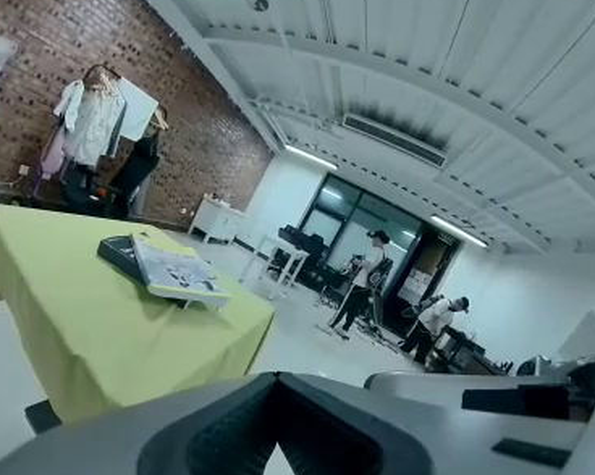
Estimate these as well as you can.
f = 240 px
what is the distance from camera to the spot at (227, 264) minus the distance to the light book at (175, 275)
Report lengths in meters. The extra depth of the spot at (227, 264) over the light book at (175, 275) is 3.30 m.
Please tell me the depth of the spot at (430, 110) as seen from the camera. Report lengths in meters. The depth of the spot at (430, 110) is 2.58 m.
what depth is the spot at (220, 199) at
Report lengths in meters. In camera coordinates, the spot at (220, 199) has a depth of 4.88 m.
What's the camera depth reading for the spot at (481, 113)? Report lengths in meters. From the lens, the spot at (481, 113) is about 1.93 m away.
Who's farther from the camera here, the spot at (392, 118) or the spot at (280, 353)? Between the spot at (392, 118) and the spot at (280, 353), the greater distance from the camera belongs to the spot at (392, 118).
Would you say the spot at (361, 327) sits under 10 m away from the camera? yes
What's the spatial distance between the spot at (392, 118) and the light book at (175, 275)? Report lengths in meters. The Euclidean distance from the spot at (392, 118) to the light book at (175, 275) measures 3.56 m.
